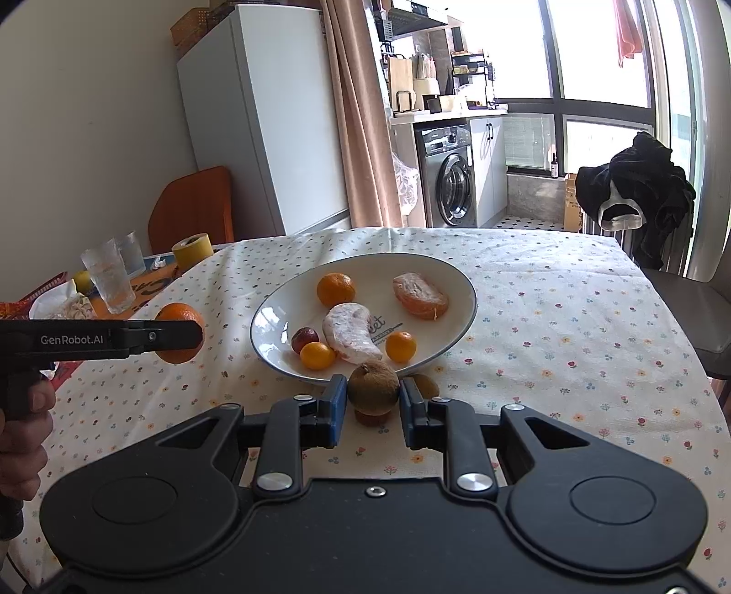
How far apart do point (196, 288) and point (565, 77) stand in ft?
9.192

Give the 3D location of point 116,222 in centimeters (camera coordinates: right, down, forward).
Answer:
(-105.1, -32.4, 106.3)

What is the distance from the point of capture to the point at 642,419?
0.599ft

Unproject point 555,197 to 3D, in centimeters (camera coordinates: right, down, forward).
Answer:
(146.4, -85.4, 241.3)

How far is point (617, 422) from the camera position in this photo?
18.9 centimetres

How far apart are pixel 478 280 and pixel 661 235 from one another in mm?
924

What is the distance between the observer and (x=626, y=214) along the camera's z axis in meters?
0.884

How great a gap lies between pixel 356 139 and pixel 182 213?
2.433ft

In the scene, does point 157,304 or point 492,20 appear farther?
point 492,20

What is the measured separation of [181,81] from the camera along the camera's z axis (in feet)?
3.483

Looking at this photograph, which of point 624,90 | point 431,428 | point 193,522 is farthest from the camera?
point 624,90

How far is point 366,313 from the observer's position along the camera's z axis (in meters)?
0.338

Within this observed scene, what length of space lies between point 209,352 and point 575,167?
9.469ft

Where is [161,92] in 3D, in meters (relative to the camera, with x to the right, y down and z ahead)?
(-0.918, -0.898, 1.038)

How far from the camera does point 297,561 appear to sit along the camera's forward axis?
1.48 inches

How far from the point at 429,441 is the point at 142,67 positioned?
1662mm

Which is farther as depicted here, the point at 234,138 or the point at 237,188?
the point at 237,188

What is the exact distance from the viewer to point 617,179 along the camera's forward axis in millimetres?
885

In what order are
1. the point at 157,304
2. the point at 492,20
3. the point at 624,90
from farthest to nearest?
the point at 492,20
the point at 624,90
the point at 157,304

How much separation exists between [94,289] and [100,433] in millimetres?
595

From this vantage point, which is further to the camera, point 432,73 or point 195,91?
point 432,73

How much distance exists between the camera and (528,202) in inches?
103.02

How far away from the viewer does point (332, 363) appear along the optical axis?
0.286 m
